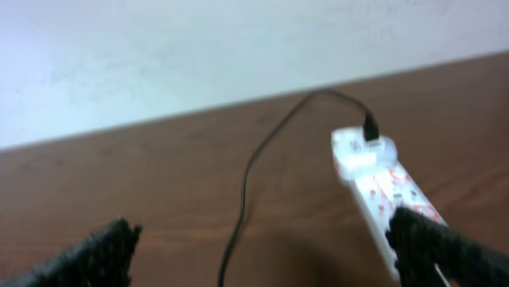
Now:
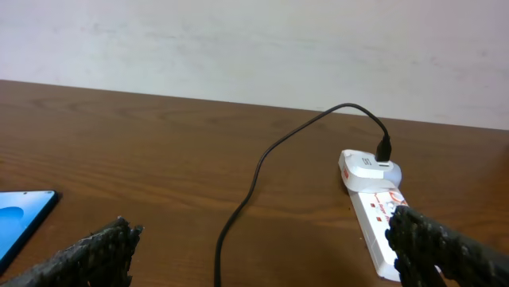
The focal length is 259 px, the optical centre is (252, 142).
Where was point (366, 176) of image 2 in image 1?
[357, 164]
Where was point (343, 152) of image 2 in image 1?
[332, 136]
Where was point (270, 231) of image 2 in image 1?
[270, 250]
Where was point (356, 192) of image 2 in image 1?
[353, 180]
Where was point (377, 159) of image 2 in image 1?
[366, 139]
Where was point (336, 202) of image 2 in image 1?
[336, 194]
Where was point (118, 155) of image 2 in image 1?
[108, 204]
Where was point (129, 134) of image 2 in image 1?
[116, 177]
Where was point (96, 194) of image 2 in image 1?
hidden
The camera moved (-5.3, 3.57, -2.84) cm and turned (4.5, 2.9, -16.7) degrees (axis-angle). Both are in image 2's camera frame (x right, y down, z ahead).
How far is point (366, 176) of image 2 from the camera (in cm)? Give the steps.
Match in image 1: (357, 164)
Lens distortion: small
With the camera's turn undone = (357, 164) rotated by (-4.5, -2.9, 16.7) degrees = (330, 211)
Shift in x = 330 - 366 = -36 px
Pixels from centre = 330 - 252 = 78 px
Depth = (focal length · move right - pixels from centre · move ahead) / shift = (259 · (-5.3) - 78 · (-2.84)) / (-36) = (-1372.7 - (-221.52)) / (-36) = -1151.18 / (-36) = 32.0 cm
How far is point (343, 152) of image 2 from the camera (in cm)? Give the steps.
Match in image 1: (332, 136)
Lens distortion: small
With the camera's turn undone = (332, 136) rotated by (-4.5, -2.9, 16.7) degrees = (314, 177)
Shift in x = 314 - 343 = -29 px
Pixels from centre = 314 - 252 = 62 px
Depth = (focal length · move right - pixels from centre · move ahead) / shift = (259 · (-5.3) - 62 · (-2.84)) / (-29) = (-1372.7 - (-176.08)) / (-29) = -1196.62 / (-29) = 41.3 cm
